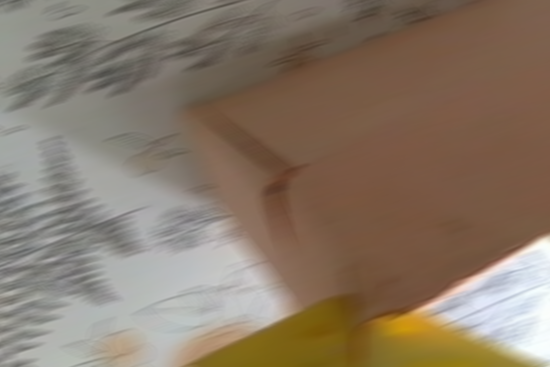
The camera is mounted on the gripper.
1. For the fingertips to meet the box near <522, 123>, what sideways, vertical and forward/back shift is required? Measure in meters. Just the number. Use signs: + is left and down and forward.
-0.035, -0.017, +0.040
